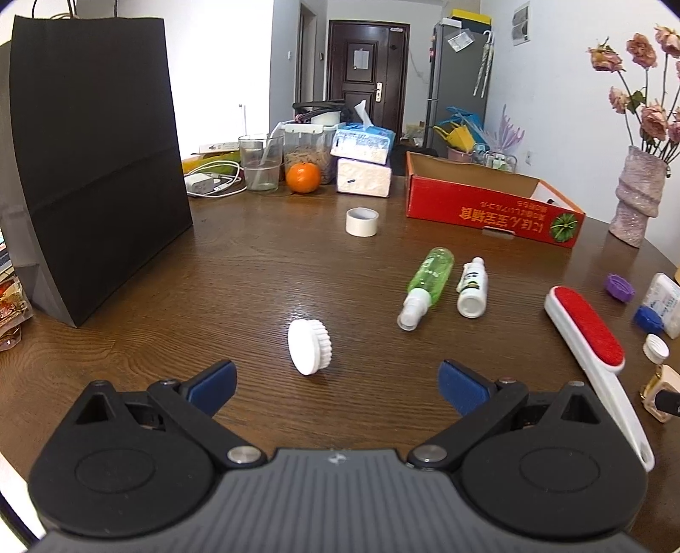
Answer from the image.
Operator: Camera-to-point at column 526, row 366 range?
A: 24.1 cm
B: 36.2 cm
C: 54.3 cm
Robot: A
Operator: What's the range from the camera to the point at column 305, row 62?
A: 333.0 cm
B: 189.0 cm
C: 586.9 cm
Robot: A
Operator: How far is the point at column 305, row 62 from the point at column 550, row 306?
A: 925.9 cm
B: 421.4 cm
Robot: B
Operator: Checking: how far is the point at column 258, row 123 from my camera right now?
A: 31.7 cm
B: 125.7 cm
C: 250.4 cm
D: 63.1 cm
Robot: C
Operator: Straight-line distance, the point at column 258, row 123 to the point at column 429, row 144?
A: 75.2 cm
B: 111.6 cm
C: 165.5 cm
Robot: C
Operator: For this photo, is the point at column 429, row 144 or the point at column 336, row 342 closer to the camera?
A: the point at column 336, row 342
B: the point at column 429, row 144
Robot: A
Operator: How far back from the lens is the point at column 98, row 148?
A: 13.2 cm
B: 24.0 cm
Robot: B
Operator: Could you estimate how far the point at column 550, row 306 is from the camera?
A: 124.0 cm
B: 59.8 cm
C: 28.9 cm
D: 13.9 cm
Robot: C
